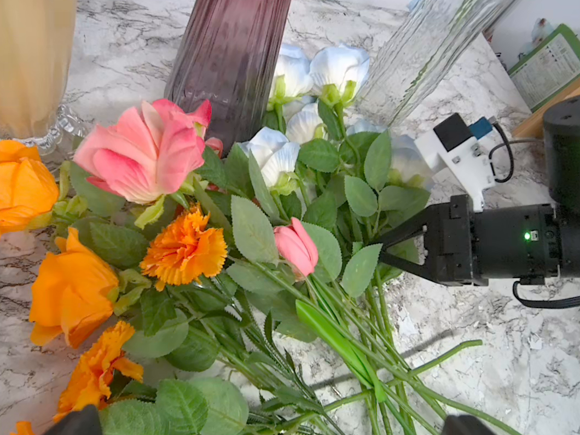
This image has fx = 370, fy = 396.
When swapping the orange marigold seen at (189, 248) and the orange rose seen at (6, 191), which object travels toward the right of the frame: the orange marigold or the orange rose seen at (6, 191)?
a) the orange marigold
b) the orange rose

b

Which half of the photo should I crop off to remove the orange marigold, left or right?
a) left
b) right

a

